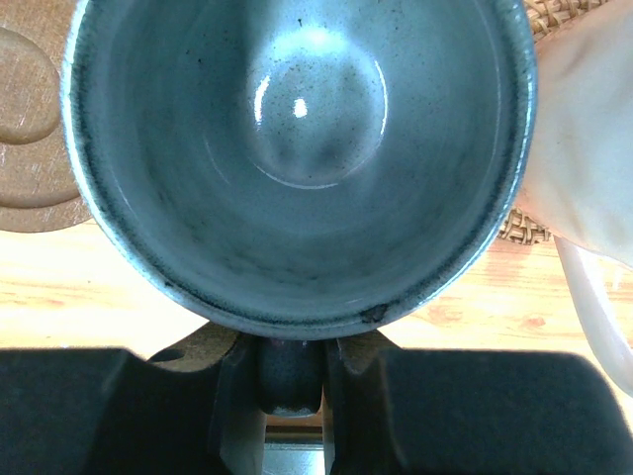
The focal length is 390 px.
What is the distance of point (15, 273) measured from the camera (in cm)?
17.1

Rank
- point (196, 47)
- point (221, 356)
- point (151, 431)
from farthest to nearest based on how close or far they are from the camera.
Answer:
point (196, 47), point (221, 356), point (151, 431)

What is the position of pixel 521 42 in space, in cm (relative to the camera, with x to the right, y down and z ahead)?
(4.0, -3.7, 7.3)

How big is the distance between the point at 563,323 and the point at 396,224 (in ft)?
0.506

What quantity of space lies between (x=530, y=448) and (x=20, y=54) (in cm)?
18.5

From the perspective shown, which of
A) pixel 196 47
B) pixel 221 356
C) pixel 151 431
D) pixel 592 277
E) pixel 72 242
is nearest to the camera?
pixel 151 431

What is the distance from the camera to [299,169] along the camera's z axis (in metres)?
0.126

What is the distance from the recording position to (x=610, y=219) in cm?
9.8

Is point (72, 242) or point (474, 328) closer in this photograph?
point (72, 242)

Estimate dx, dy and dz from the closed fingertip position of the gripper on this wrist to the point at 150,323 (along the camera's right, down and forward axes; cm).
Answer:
(-7.2, 2.3, 3.4)

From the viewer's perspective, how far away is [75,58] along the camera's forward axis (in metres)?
0.067

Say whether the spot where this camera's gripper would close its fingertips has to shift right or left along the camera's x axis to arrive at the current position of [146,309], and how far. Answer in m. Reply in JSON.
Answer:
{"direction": "left", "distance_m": 0.073}

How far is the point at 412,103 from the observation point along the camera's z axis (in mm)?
107

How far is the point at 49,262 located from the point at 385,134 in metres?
0.156

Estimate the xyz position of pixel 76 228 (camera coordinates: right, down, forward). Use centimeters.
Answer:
(-10.4, -0.3, 16.7)

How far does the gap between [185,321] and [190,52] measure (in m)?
0.127

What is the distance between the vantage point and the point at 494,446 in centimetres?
2.9

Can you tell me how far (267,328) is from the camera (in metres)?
0.081

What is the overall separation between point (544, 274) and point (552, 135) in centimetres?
10.3

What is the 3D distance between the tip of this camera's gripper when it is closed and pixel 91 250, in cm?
9.6

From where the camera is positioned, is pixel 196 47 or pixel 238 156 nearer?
pixel 196 47

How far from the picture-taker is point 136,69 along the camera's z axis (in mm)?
83

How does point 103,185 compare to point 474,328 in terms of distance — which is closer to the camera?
point 103,185

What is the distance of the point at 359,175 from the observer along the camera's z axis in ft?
0.399

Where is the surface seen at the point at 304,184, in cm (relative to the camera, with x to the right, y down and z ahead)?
(-0.3, -1.6, 12.6)

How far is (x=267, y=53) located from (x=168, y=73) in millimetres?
33

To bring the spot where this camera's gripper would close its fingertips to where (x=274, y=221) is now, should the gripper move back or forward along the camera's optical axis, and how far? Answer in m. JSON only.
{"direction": "back", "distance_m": 0.036}
